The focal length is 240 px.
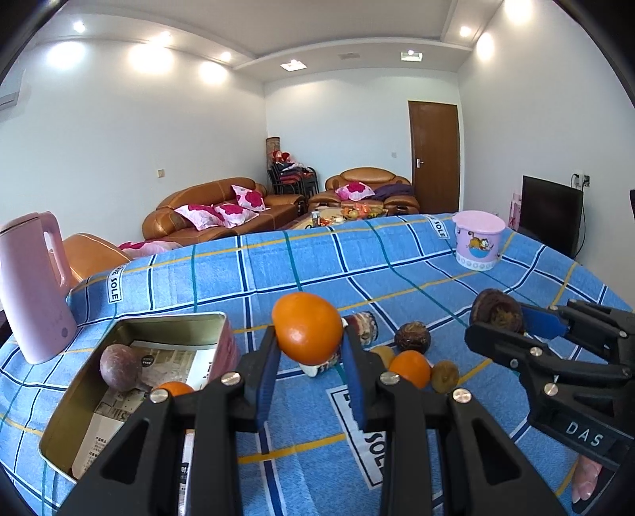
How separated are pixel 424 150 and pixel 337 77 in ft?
6.632

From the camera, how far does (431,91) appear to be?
2.912m

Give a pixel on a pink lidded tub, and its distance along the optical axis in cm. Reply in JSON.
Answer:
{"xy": [478, 240], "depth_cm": 33.5}

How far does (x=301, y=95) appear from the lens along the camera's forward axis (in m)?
3.611

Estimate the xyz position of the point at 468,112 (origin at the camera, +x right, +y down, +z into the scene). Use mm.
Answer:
(2583, -2598, 2696)

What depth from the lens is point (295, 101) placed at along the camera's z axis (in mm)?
3677

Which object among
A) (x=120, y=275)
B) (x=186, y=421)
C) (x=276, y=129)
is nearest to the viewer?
(x=186, y=421)

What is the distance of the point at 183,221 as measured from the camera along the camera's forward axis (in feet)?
6.831

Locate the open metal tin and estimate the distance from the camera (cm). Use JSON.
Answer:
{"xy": [131, 331], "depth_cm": 22.9}

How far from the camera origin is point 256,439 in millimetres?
147

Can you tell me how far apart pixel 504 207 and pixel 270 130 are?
4.174 metres

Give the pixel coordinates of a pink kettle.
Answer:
(33,286)

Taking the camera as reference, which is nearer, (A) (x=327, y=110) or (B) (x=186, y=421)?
(B) (x=186, y=421)

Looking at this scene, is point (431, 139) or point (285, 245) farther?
point (431, 139)

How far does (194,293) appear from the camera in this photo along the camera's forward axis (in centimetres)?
33.2

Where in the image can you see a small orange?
[173,388]

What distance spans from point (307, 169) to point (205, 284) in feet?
12.881

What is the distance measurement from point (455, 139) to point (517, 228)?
2.568 metres

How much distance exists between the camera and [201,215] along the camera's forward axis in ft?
6.764

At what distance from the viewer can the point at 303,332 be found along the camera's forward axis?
10.4cm

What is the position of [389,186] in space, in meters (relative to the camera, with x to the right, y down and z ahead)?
(1.150, -1.233, 3.239)

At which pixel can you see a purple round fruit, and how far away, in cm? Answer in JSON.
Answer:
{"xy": [120, 368], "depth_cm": 15.8}
